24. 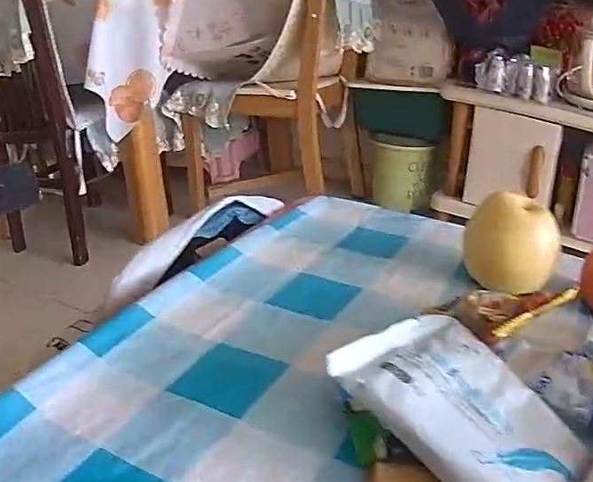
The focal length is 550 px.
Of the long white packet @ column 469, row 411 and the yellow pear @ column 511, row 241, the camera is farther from the yellow pear.
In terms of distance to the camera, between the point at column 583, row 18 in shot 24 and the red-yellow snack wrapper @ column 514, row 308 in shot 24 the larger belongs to the point at column 583, row 18 in shot 24.
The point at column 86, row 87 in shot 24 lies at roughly 4.2ft from the camera.
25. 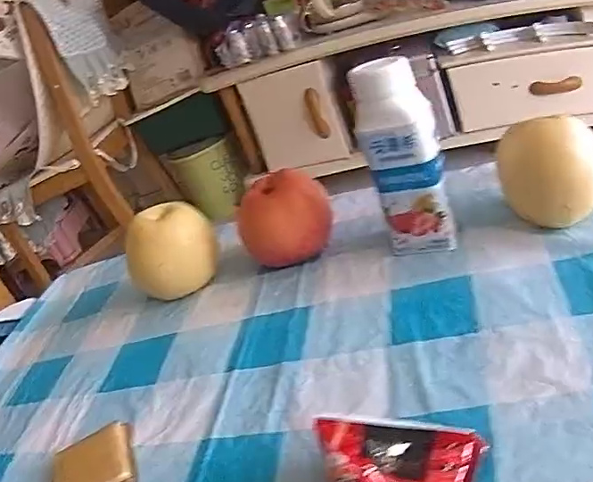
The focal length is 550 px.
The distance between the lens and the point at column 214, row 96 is 5.2ft.
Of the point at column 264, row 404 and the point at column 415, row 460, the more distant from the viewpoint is the point at column 264, row 404.
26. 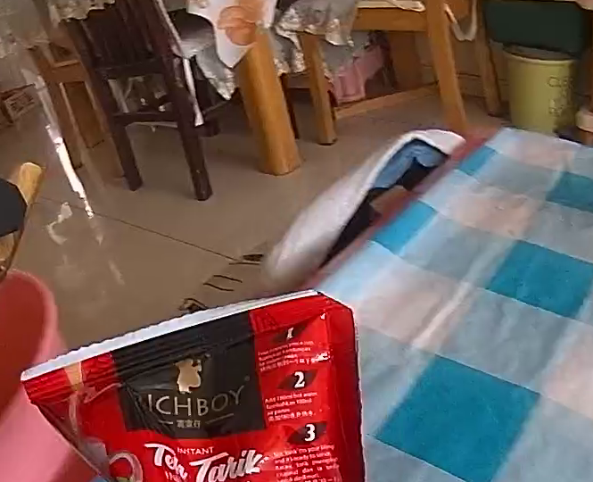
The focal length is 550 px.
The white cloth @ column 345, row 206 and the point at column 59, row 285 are 3.8ft apart.
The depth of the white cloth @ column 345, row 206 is 1.2ft.
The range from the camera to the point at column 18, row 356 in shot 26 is 1.1ft.
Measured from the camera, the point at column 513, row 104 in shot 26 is 5.0ft away.
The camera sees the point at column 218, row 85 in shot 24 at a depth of 5.0ft.
